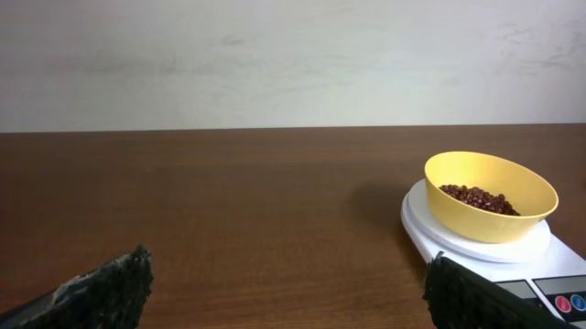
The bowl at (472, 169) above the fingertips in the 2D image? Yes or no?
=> yes
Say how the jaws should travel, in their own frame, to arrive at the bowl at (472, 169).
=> right by 218 mm / down by 90 mm / forward by 249 mm
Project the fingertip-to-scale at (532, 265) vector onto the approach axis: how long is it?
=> approximately 145 mm
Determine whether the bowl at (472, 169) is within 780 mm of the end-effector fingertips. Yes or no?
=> yes
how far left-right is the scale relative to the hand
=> right by 235 mm
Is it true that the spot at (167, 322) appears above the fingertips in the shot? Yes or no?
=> no
